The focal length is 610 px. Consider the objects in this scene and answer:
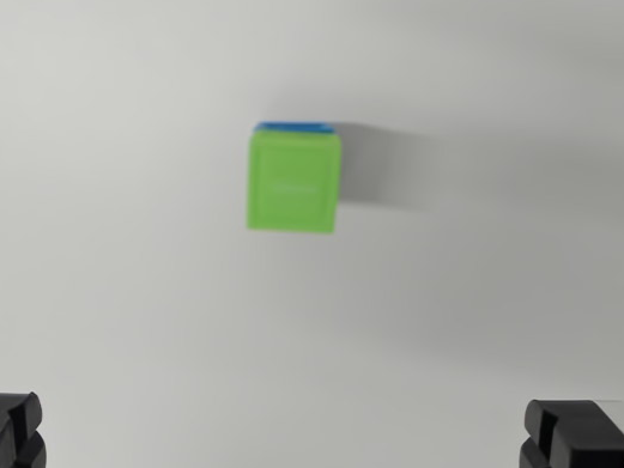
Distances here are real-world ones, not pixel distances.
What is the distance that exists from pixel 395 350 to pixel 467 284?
8.0 centimetres

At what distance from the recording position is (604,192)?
47.1 centimetres

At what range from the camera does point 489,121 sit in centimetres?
45.7

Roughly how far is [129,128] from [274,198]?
0.524 feet

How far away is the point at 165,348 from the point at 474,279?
0.26 metres

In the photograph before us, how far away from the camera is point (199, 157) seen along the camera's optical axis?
46.2 centimetres

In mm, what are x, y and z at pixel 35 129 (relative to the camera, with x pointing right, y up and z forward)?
(-208, 78, 456)

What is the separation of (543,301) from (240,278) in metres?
0.24

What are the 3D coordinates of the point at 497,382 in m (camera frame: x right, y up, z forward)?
(0.155, -0.125, 0.511)

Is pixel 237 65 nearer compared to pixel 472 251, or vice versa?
pixel 237 65

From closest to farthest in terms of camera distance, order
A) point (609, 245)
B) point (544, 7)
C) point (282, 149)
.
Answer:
1. point (282, 149)
2. point (544, 7)
3. point (609, 245)

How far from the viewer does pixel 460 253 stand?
48.2cm

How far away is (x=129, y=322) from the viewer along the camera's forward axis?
0.49 metres

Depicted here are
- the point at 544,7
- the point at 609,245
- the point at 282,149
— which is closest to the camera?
the point at 282,149

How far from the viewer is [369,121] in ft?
1.50

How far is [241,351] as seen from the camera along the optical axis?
502 mm

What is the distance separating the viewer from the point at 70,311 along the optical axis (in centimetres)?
49.2

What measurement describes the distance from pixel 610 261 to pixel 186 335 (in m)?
0.34

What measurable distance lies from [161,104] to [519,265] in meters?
0.30

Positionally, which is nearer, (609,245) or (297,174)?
(297,174)

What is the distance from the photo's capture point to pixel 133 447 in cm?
52.4

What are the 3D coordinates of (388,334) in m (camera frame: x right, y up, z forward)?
(0.063, -0.083, 0.499)

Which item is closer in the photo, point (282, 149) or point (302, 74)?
point (282, 149)
